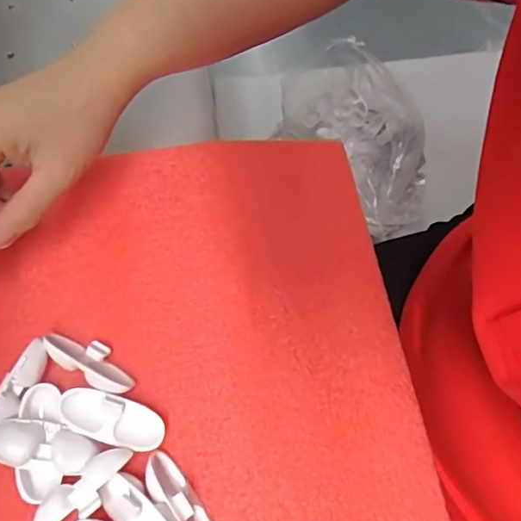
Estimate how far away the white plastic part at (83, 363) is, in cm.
30.3
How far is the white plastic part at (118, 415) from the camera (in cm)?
29.2
